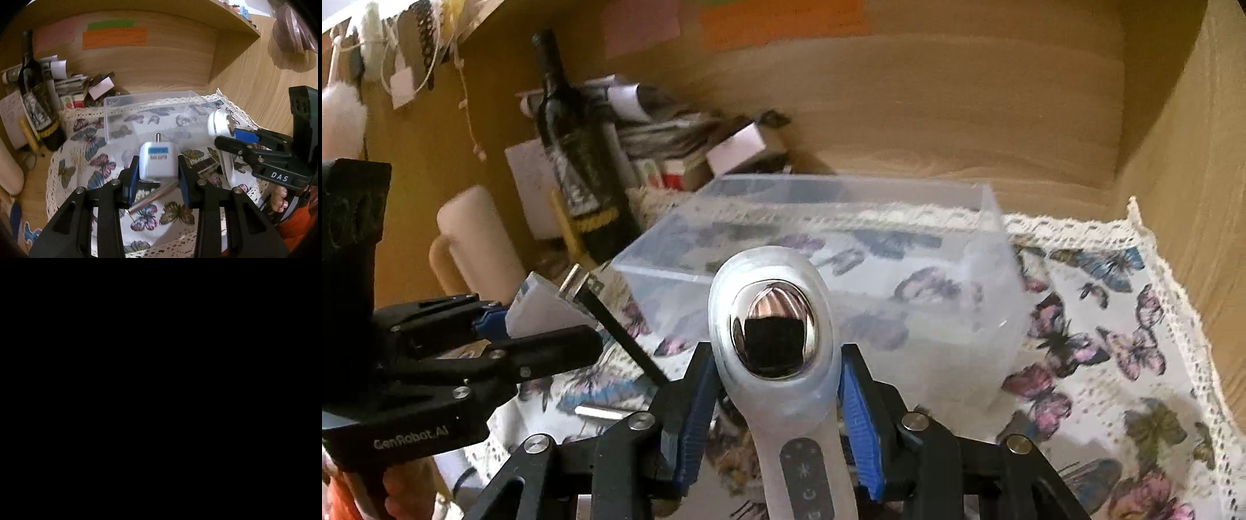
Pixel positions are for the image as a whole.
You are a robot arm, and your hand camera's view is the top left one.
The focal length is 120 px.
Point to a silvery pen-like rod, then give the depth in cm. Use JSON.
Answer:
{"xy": [152, 196], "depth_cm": 17.5}

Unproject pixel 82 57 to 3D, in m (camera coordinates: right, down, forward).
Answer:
(-0.238, -0.219, 0.276)

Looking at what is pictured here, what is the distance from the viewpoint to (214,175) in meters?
0.21

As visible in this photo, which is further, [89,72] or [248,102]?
[248,102]

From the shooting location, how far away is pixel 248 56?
293 millimetres

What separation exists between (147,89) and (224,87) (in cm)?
31.9

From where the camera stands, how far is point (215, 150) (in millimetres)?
267

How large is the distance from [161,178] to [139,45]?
1.301 feet

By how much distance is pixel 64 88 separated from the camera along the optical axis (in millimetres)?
208

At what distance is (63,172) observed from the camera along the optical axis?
17.5 centimetres

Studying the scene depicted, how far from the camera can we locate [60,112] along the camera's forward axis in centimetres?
23.1

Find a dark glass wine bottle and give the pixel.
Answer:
[37,103]

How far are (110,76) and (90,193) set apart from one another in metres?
0.36

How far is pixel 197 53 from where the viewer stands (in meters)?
0.42

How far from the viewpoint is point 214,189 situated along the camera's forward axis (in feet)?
0.22

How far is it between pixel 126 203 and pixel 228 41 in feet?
1.89

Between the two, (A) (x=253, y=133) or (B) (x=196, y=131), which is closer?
(A) (x=253, y=133)

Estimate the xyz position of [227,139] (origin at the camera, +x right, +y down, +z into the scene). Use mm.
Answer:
(85, 14, 134)

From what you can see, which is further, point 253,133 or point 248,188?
point 248,188
